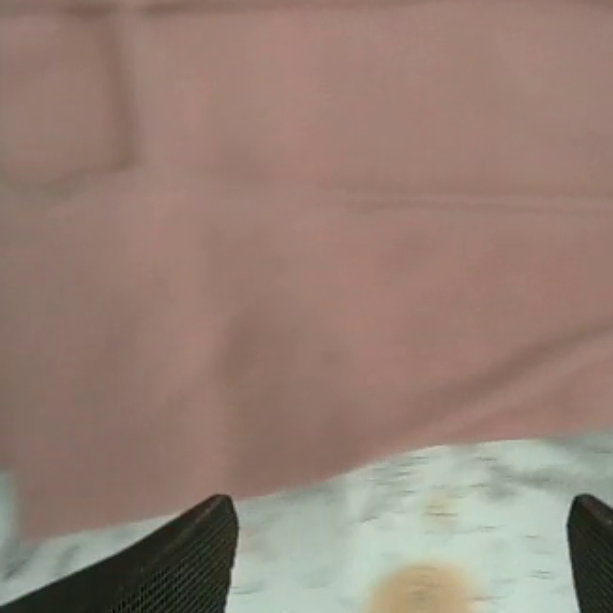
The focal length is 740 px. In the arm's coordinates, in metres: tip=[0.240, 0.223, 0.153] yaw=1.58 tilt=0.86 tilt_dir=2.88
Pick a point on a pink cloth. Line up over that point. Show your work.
Pink cloth: pixel (320, 213)
Where the gripper would land: (300, 449)
Gap right in the image ≈ 0.007 m
Gap up in the image ≈ 0.085 m
Image right, in the arm's axes = (cos(yaw), sin(yaw)) = (cos(1.58), sin(1.58)) = (-0.009, 1.000)
Image up, in the arm's axes = (-sin(yaw), cos(yaw)) = (-1.000, -0.009)
Move = gap right · image right + gap up · image up = 0.007 · (-0.009, 1.000) + 0.085 · (-1.000, -0.009) = (-0.085, 0.006) m
New position = tip + move = (0.240, 0.223) + (-0.085, 0.006) = (0.155, 0.229) m
Length of the move = √((-0.085)² + 0.006²) = 0.085 m
Already lined up (within 0.02 m)? 0.085 ≥ 0.02, so no
